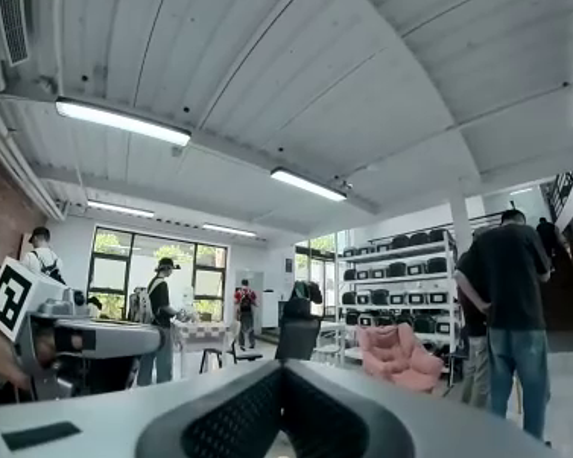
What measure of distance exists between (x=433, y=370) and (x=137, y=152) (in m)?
4.073

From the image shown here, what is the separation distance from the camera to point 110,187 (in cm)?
327.4

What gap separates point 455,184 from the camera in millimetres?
3129

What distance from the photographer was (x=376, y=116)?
212.7cm

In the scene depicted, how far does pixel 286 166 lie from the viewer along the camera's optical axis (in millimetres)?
3012

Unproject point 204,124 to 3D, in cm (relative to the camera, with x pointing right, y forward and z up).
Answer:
(-87.4, 231.1, 113.6)

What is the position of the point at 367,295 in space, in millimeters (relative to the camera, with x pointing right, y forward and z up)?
(1351, 3617, -1106)

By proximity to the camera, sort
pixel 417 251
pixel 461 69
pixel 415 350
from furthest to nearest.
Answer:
pixel 417 251 → pixel 415 350 → pixel 461 69

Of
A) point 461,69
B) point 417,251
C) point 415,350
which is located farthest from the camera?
point 417,251

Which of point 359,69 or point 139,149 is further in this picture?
point 139,149

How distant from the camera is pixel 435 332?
2.657 meters

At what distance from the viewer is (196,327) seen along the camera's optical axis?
92.96 inches

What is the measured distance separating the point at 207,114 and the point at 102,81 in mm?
1061

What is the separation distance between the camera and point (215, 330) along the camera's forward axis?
2490 mm

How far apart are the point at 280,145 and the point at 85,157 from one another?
280.7 cm

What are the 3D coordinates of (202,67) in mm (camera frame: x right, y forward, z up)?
(-681, 1655, 1340)

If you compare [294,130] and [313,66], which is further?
[294,130]

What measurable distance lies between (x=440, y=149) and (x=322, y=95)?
1.645 meters

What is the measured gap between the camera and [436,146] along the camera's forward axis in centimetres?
243.3

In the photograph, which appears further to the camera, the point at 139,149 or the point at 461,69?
the point at 139,149

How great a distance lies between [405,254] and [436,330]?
49.07 inches

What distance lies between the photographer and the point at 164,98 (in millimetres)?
1912

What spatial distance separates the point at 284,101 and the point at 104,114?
1581 millimetres
